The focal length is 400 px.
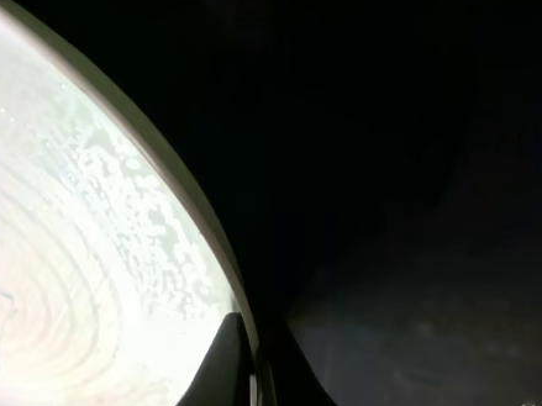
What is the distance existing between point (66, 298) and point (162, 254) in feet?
0.130

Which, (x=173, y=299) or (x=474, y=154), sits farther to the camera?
(x=173, y=299)

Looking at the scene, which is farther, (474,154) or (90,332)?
(90,332)

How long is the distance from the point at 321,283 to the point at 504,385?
58 mm

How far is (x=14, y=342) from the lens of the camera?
0.438 feet

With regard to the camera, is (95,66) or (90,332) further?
(90,332)

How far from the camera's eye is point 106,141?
0.294ft

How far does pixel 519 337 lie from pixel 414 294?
0.028 m

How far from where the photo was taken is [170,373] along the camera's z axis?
5.01 inches

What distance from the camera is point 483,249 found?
89 mm

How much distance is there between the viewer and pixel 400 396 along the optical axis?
4.72 inches

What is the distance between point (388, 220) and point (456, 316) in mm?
33

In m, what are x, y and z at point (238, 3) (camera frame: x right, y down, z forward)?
(-0.006, -0.034, 0.067)

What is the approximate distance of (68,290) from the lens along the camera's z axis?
11.6cm

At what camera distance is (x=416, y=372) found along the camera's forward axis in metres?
0.113

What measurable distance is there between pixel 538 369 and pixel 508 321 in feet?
0.062

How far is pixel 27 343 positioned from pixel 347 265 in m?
0.113

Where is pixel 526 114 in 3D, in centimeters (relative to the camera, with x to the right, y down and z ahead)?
(4.4, -1.5, 7.2)

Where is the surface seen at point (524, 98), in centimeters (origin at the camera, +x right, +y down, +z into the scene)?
(4.3, -1.8, 7.1)

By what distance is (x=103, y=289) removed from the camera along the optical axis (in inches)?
4.47

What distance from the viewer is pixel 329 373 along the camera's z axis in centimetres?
11.8
